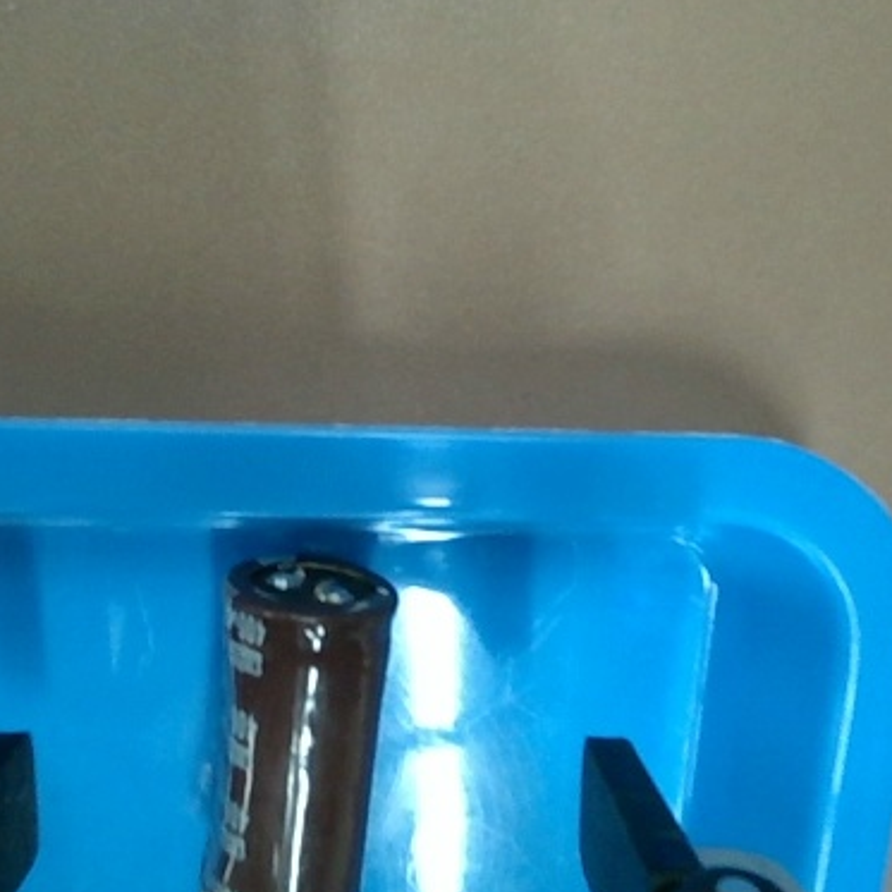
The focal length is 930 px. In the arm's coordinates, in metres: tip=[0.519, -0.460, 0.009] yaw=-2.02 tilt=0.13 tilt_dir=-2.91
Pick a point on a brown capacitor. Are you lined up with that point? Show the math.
Brown capacitor: pixel (304, 816)
Where the gripper would land: (308, 790)
Offset right in the picture ≈ 0.000 m
Offset up in the picture ≈ 0.003 m
Picture right, in the arm's axes = (cos(yaw), sin(yaw)) = (cos(-2.02), sin(-2.02)) = (-0.434, -0.901)
Picture up, in the arm's axes = (-sin(yaw), cos(yaw)) = (0.901, -0.434)
Move = offset right × picture right + offset up × picture up = 0.000 × (-0.434, -0.901) + 0.003 × (0.901, -0.434) = (0.003, -0.001) m
New position = tip + move = (0.519, -0.460) + (0.003, -0.001) = (0.522, -0.461) m
Distance to move = √(0.003² + (-0.001)²) = 0.003 m
Lined up (within 0.02 m)? 0.003 < 0.02, so yes
